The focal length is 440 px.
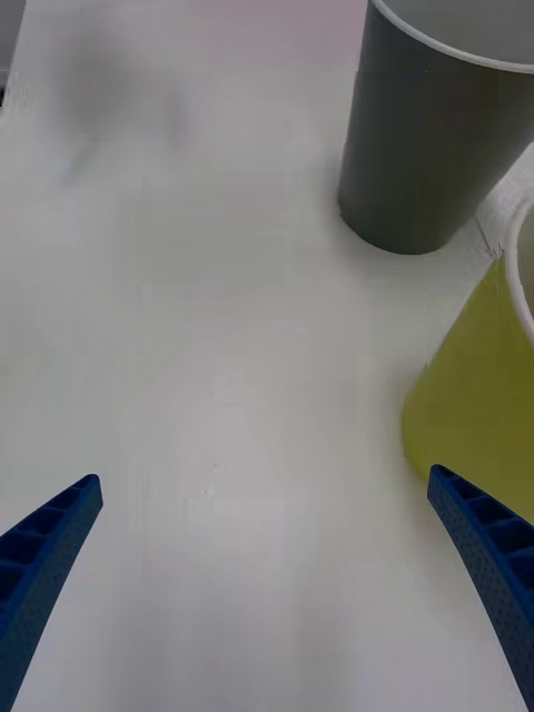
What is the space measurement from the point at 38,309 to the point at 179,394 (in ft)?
0.563

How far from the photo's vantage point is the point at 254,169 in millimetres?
557

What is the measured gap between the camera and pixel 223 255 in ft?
1.611

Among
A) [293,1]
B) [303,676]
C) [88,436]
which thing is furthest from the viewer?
[293,1]

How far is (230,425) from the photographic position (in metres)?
0.403

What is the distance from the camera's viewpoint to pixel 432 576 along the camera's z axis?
0.361 meters

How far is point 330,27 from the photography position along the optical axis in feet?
2.373

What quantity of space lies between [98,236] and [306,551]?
1.276 feet

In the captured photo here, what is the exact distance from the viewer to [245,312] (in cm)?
46.0

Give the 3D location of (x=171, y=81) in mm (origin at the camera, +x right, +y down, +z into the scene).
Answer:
(-130, -399, 622)

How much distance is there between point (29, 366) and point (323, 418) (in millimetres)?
281

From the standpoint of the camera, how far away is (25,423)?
1.263 feet

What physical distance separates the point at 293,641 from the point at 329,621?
1.27 inches

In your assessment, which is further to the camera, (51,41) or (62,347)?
(51,41)

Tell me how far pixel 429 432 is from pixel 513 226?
17.6 centimetres

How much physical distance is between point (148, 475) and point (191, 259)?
0.777ft

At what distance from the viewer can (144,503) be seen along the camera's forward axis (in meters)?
0.364

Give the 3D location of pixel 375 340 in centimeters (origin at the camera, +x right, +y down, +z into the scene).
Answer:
(11.9, -1.9, 46.0)

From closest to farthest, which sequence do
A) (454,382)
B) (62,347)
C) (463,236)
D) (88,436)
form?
(454,382)
(88,436)
(62,347)
(463,236)

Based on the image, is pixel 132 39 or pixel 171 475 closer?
pixel 171 475

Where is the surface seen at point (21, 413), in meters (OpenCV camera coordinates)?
(-0.216, 0.048, 0.389)

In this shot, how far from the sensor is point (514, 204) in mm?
574

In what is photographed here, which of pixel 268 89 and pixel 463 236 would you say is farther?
pixel 268 89
